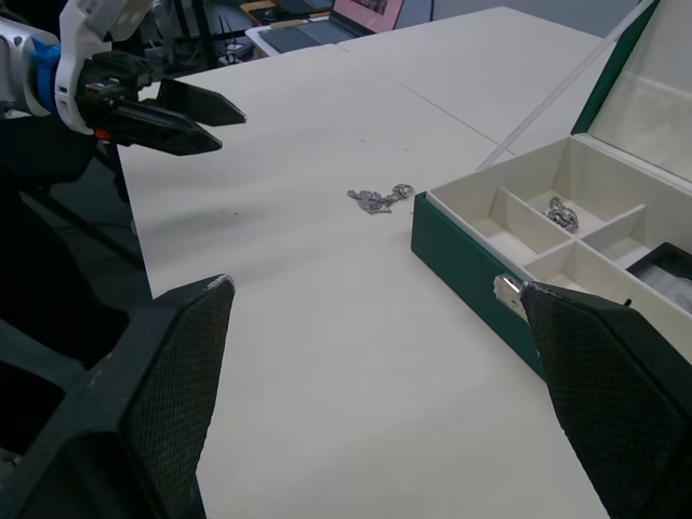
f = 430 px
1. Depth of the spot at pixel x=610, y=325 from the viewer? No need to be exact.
about 7 cm
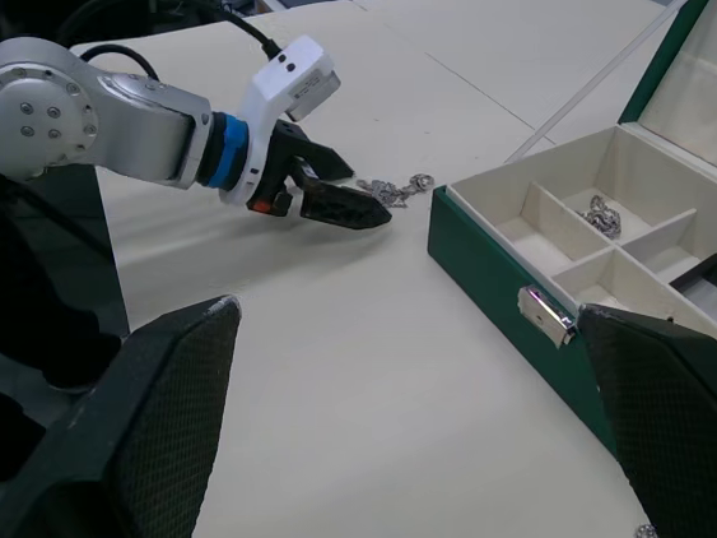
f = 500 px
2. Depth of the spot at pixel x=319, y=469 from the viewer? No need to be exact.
about 25 cm
